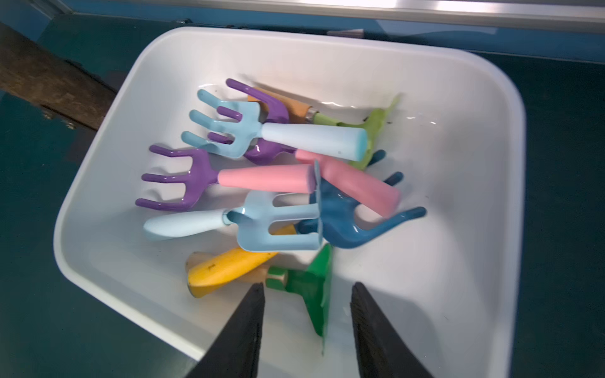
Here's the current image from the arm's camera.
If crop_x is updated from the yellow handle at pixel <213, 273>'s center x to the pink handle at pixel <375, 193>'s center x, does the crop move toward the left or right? right
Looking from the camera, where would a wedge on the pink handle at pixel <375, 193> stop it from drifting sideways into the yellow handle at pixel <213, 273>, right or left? left
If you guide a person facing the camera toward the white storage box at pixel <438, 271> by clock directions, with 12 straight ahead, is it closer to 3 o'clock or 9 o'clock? 9 o'clock
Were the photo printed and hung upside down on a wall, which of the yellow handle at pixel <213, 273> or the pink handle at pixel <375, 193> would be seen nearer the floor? the pink handle
